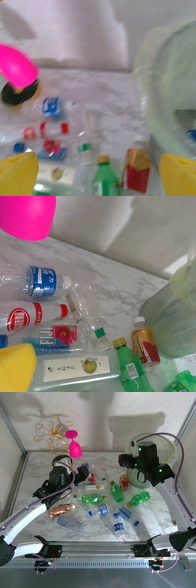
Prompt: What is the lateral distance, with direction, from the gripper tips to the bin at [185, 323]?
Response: Roughly 150 millimetres to the right.

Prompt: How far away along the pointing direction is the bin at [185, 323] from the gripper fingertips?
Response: 256 millimetres ahead.

